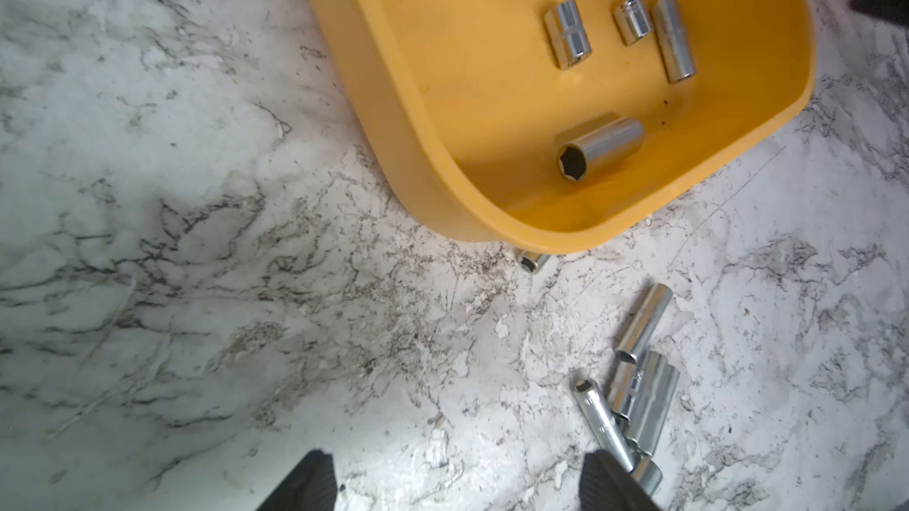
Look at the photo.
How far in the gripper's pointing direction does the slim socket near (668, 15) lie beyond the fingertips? Depth-wise, along the approach, the slim socket near (668, 15) lies in front of the fingers by 7.8 inches.
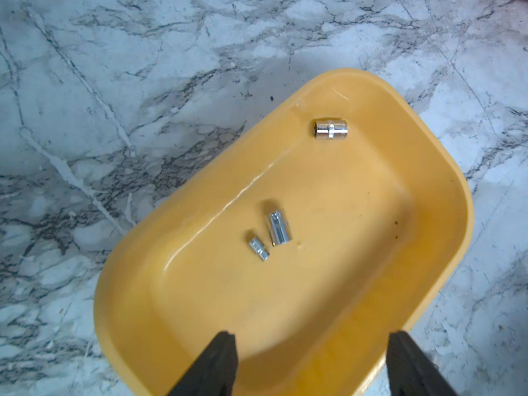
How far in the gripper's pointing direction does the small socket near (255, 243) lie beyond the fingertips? Depth-wise, along the approach, the small socket near (255, 243) lies in front of the fingers by 4.5 inches.
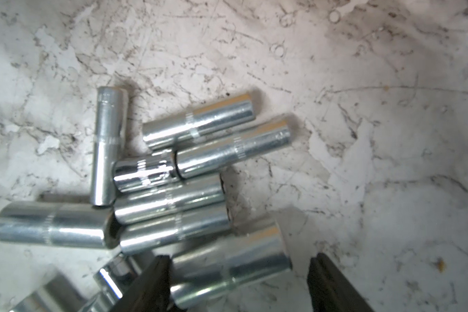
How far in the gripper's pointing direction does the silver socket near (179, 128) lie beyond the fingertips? Depth-wise, along the approach, the silver socket near (179, 128) lies in front of the fingers by 1.1 inches.
